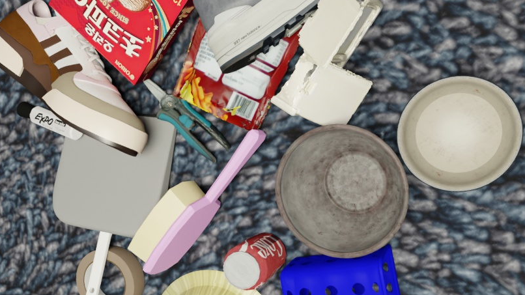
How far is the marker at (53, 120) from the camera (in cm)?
83.3
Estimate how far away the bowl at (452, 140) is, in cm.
62.0
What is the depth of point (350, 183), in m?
0.63
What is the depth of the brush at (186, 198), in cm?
73.2
